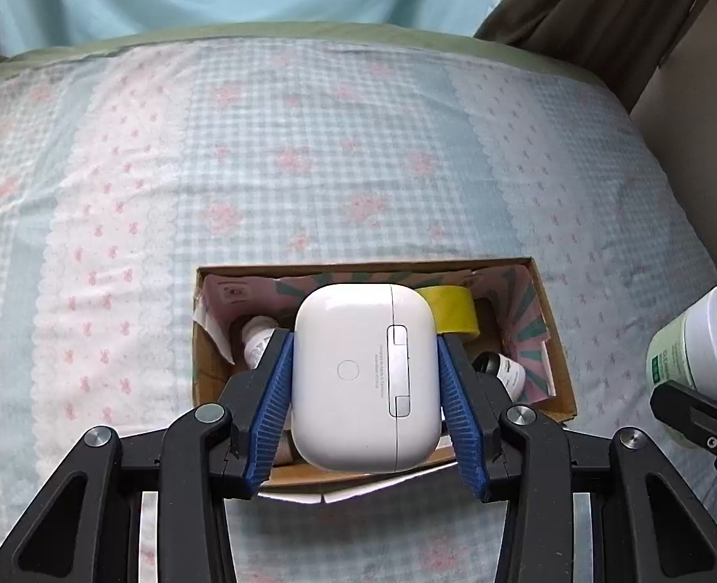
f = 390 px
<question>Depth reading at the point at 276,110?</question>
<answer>0.484 metres</answer>
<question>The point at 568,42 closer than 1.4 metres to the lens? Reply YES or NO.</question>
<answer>YES</answer>
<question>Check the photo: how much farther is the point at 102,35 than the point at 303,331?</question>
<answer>0.529 metres</answer>
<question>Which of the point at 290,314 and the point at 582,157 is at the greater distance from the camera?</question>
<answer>the point at 582,157</answer>
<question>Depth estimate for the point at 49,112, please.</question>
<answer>0.415 metres</answer>
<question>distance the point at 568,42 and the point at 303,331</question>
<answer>0.962 metres</answer>
